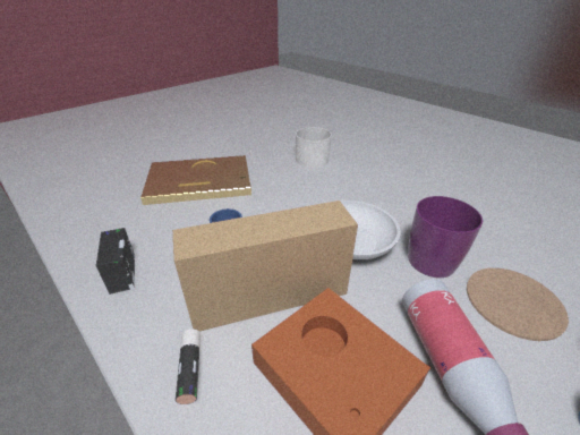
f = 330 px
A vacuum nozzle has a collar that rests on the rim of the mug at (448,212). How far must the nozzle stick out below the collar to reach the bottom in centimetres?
7.0
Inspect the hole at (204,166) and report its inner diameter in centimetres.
4.4
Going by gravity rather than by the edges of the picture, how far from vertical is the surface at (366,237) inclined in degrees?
89
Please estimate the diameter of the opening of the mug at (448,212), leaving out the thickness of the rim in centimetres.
7.0
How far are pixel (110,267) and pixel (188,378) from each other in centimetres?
16.0
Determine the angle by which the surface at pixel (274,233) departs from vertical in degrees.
89
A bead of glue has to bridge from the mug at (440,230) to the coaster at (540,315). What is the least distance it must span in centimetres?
1.7
